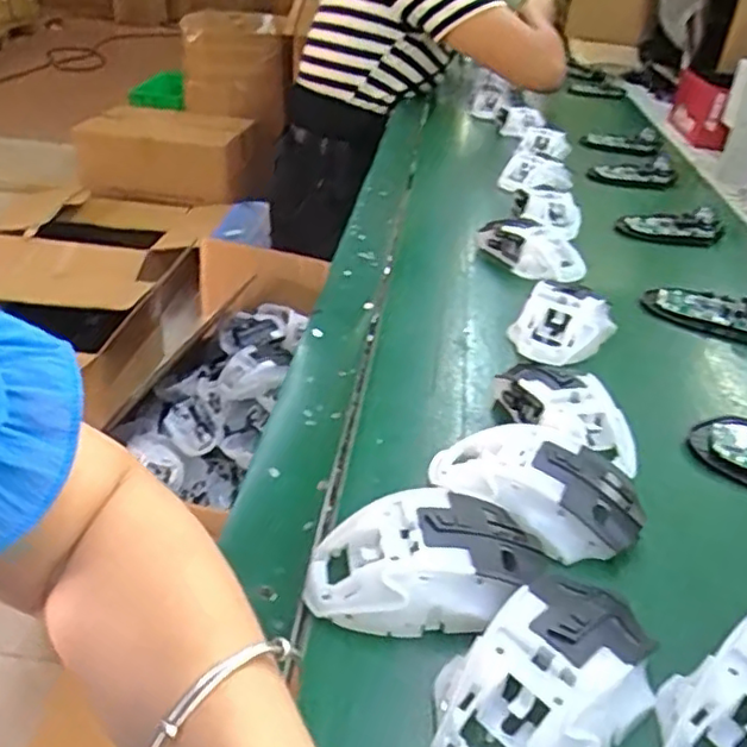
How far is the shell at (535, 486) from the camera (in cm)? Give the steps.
Opposite edges: (461, 439), (633, 544)
True size ~ 11.2 cm
Apparent size = sqrt((633 - 461)**2 + (544 - 439)**2) = 202 px
Focal length ~ 720 px
Distance = focal length * true size / apparent size = 720 * 11.2 / 202 = 39.9 cm
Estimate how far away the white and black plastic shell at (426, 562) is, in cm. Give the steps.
Opposite edges: (309, 563), (548, 562)
True size ~ 11.6 cm
Apparent size = sqrt((548 - 309)**2 + (563 - 562)**2) = 239 px
Distance = focal length * true size / apparent size = 720 * 11.6 / 239 = 34.9 cm
